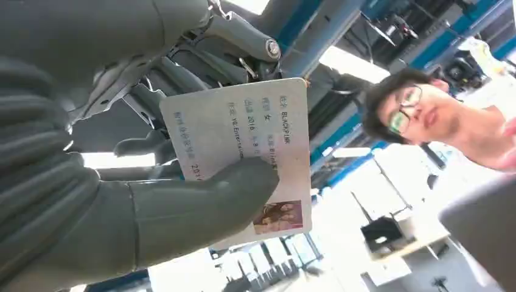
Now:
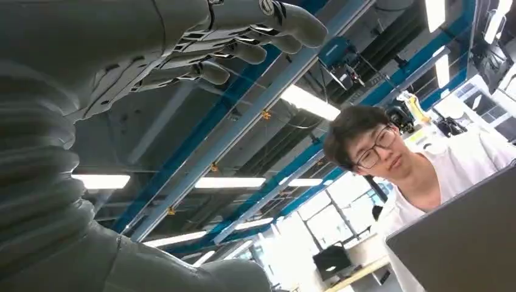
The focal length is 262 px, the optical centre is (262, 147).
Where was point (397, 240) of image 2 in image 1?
[457, 220]
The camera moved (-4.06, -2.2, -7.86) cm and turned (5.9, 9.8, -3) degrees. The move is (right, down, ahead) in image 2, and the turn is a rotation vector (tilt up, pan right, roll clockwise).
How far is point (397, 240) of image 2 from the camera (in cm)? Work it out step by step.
In image 1: (457, 220)
Lens distortion: small
With the camera's turn undone = (457, 220) rotated by (-5.9, -9.8, 3) degrees = (396, 249)
Disparity in y = 249 - 240 = 9 px, too small to triangulate
Depth by eye: about 26.5 cm
